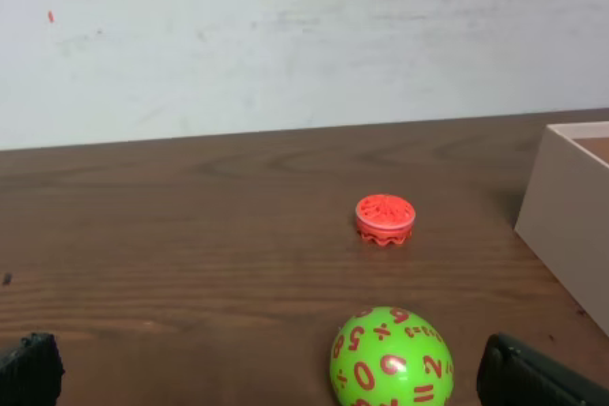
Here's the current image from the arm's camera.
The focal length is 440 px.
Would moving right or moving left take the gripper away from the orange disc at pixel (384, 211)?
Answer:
left
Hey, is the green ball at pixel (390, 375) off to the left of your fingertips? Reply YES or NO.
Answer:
NO
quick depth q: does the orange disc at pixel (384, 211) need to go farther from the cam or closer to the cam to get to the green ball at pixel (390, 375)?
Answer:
closer
